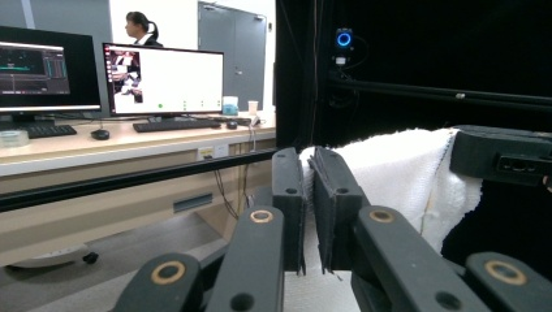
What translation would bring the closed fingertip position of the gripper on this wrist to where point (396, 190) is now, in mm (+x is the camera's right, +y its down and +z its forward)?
(56, 11, 41)

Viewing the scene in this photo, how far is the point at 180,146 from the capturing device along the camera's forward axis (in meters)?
1.292

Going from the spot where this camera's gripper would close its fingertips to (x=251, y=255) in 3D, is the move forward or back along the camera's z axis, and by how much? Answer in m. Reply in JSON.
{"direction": "back", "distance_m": 0.057}

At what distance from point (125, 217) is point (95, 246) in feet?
1.986

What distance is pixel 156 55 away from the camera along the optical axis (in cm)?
145.9

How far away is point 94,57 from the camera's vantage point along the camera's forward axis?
4.412 ft

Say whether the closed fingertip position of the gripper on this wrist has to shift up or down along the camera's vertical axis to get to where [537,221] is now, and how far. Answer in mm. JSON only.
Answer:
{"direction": "down", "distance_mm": 197}

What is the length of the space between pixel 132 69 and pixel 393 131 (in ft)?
4.239

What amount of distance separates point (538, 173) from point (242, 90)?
4812mm

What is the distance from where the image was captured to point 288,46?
1.252m

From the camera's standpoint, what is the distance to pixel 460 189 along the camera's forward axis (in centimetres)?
16.2

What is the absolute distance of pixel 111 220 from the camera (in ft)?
4.050

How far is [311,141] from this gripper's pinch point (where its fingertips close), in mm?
1266

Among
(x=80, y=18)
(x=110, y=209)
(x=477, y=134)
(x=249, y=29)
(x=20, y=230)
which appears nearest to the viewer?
(x=477, y=134)

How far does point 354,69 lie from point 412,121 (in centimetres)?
34.9

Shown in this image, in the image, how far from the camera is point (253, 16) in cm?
450.2

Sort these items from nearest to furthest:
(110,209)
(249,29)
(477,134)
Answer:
(477,134)
(110,209)
(249,29)

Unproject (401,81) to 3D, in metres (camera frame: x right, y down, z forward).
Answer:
(0.501, -0.301, 1.128)

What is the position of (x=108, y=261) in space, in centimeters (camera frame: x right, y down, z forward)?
(-92.2, 58.2, 154.0)

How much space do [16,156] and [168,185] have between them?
1.845ft

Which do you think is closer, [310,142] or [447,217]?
[447,217]

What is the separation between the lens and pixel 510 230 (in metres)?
0.927

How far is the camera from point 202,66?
5.298 ft

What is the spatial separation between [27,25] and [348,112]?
156.6cm

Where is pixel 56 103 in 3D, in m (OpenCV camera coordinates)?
(-1.020, -0.246, 1.300)

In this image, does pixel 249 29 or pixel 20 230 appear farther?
pixel 249 29

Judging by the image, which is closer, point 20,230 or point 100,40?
point 20,230
